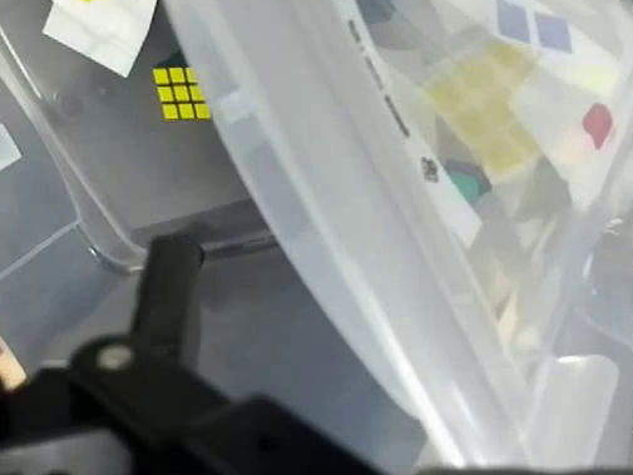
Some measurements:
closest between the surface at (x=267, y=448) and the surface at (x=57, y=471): the surface at (x=267, y=448)
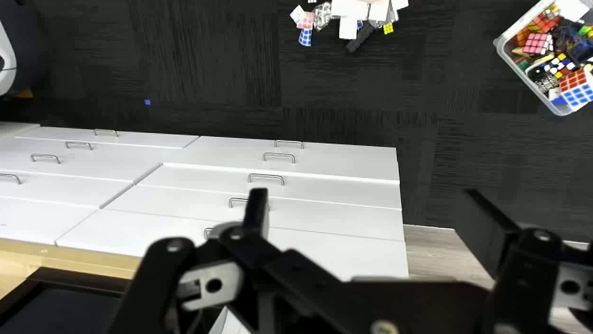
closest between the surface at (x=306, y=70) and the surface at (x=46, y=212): the surface at (x=46, y=212)
